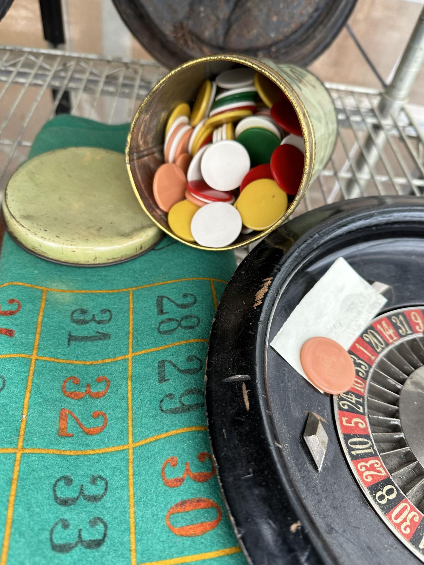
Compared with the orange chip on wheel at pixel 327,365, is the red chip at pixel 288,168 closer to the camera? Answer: No
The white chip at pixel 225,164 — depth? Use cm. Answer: About 34 centimetres
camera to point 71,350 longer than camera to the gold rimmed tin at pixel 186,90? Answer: No
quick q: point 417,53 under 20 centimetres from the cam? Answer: No
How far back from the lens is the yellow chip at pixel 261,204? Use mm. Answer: About 319 millimetres
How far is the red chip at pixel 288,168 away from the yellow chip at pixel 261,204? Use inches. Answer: About 1 inch
